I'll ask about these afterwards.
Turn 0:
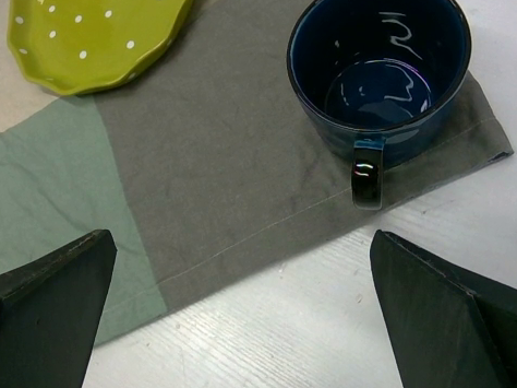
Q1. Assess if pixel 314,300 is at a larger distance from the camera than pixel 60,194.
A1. no

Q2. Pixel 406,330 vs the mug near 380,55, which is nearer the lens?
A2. pixel 406,330

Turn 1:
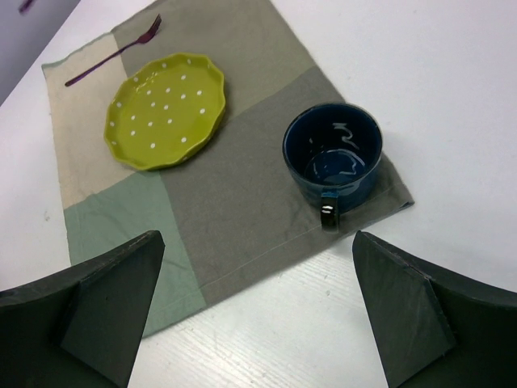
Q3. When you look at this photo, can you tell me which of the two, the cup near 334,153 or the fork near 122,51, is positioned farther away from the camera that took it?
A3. the fork

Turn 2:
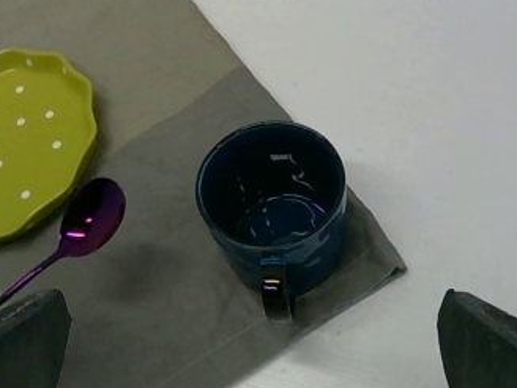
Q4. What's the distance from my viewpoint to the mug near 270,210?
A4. 444 mm

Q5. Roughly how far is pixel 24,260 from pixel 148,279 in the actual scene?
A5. 102 mm

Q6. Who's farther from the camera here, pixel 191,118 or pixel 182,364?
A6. pixel 191,118

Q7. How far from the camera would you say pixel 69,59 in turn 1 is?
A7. 592 mm

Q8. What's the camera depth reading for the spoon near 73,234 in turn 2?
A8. 377 mm

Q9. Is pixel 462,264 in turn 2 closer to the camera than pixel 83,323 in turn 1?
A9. no

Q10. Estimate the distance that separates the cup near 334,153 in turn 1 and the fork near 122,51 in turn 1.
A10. 430 mm

